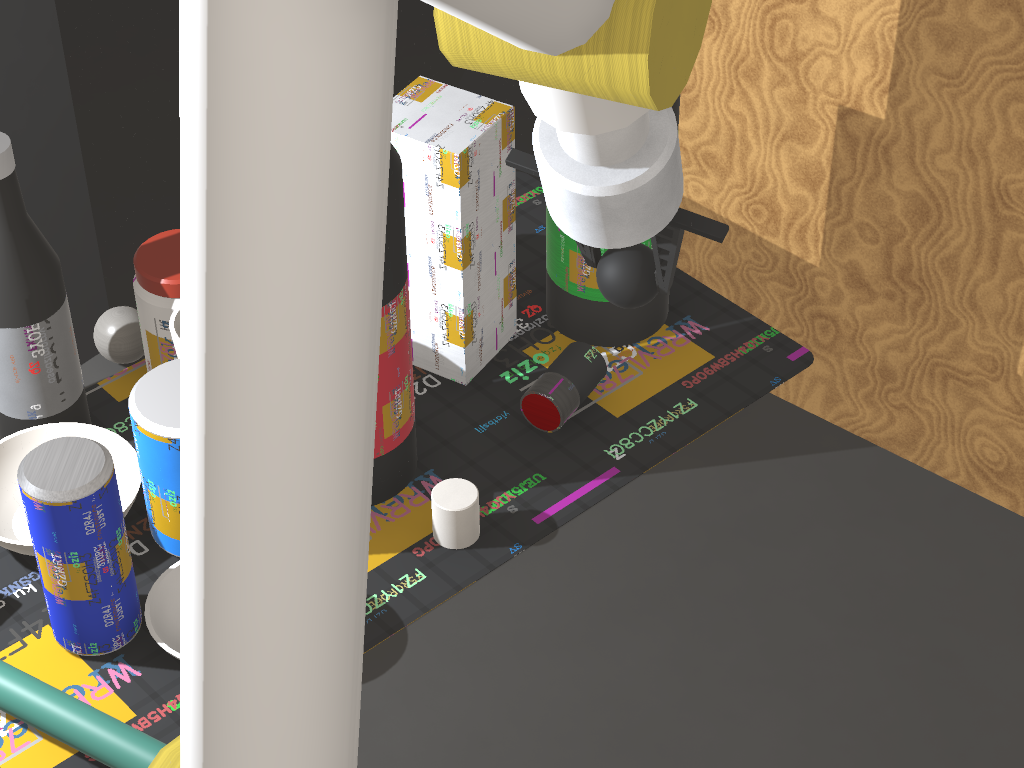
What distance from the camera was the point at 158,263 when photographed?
1.29 m

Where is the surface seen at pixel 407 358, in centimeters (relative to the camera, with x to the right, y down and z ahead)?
(-6.5, -1.6, 122.7)

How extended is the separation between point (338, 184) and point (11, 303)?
23.41 inches

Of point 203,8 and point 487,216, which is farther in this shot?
point 487,216

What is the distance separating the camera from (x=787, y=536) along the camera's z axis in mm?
1247

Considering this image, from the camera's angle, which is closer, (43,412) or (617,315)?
(43,412)

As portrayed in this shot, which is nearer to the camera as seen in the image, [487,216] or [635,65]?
[635,65]

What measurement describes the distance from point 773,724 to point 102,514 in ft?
1.30

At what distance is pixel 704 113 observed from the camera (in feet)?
5.35

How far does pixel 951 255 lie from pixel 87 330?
2.739 ft

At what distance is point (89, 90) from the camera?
10.080 ft

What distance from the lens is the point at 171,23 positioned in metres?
3.23

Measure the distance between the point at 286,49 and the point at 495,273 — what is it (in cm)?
69.7

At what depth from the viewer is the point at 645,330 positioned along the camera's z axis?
139.1 centimetres

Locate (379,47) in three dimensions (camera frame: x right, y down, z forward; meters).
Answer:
(-0.044, -0.113, 0.664)

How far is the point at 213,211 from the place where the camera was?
68.0 centimetres

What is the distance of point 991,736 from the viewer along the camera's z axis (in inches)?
44.26
